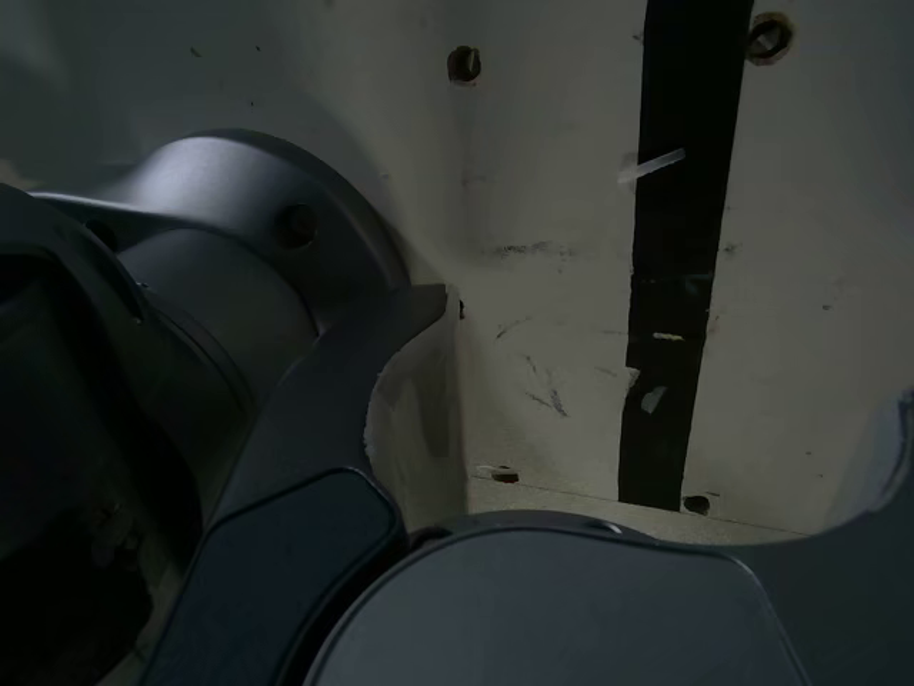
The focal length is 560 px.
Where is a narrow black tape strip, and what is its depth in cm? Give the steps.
Pixel: (684, 257)
Edges: (633, 244), (715, 256)
Size in pixels = √((715 - 633)² + (256 - 244)²) = 83 px
Physical size ≈ 2.0 cm
Distance = focal length × physical size / size in pixels = 560 × 2.0 / 83 = 13.5 cm
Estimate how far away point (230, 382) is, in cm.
14.2
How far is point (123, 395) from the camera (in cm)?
11.1
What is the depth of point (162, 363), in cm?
12.4
